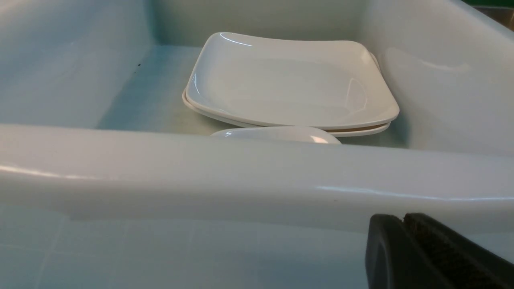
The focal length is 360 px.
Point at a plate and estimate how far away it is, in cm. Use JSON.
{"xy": [266, 82], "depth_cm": 45.8}
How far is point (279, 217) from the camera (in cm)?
13.5
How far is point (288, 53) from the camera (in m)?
0.530
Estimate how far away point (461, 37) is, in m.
0.319
